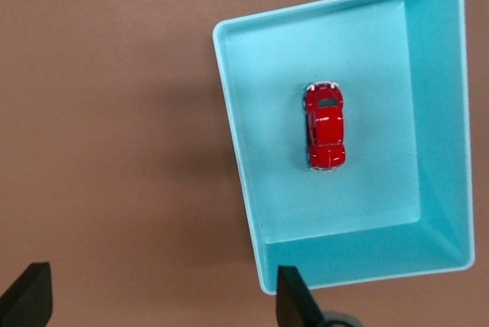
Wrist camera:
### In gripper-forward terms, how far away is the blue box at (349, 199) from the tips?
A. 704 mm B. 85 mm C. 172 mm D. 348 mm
D

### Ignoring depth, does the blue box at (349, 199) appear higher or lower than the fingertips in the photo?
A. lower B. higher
B

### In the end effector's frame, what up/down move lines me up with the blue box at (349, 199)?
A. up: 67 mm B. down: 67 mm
B

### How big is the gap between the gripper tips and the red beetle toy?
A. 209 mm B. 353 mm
B

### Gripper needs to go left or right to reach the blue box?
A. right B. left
A

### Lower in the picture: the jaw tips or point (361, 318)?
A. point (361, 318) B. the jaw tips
A

